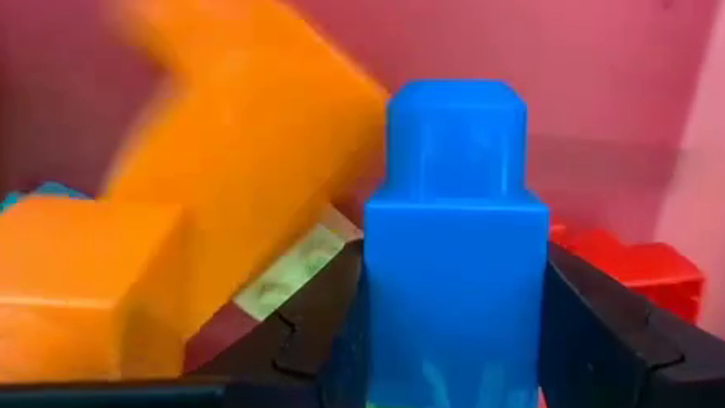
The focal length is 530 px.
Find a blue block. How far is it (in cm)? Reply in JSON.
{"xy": [454, 213], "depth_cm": 8.6}
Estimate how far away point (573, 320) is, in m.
0.08
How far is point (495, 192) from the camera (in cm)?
9.0
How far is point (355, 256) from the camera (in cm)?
9.6
